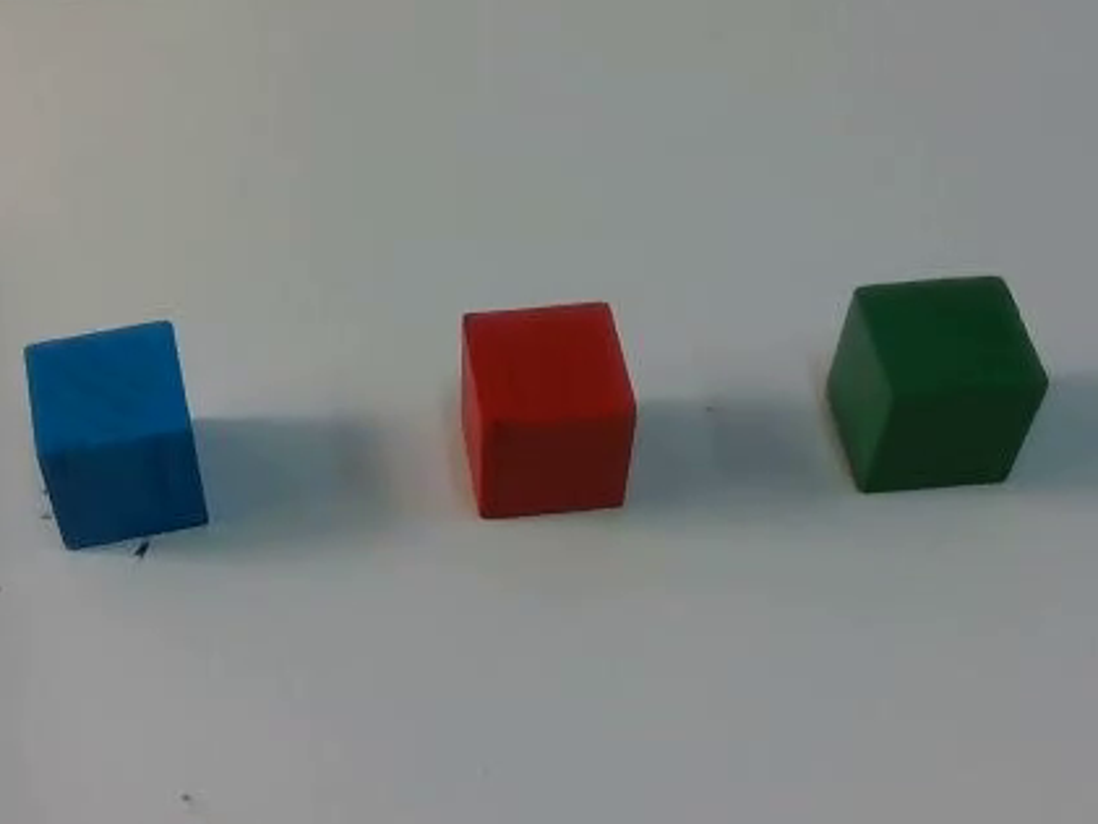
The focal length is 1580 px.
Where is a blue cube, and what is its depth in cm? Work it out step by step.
Location: (113, 434)
Edges: (94, 332), (133, 539)
Apparent size = √((133 − 94)² + (539 − 332)²) = 211 px
Physical size ≈ 6.8 cm
Distance from the camera = focal length × physical size / apparent size = 1580 × 6.8 / 211 = 50.9 cm
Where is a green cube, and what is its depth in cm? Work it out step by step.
Location: (934, 379)
Edges: (825, 393), (1045, 374)
Apparent size = √((1045 − 825)² + (393 − 374)²) = 221 px
Physical size ≈ 7.3 cm
Distance from the camera = focal length × physical size / apparent size = 1580 × 7.3 / 221 = 52.2 cm
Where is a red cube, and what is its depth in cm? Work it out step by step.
Location: (546, 405)
Edges: (539, 309), (557, 512)
Apparent size = √((557 − 539)² + (512 − 309)²) = 204 px
Physical size ≈ 6.6 cm
Distance from the camera = focal length × physical size / apparent size = 1580 × 6.6 / 204 = 51.1 cm
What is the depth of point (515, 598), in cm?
50.2
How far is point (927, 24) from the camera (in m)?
0.669
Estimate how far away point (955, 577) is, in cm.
50.1
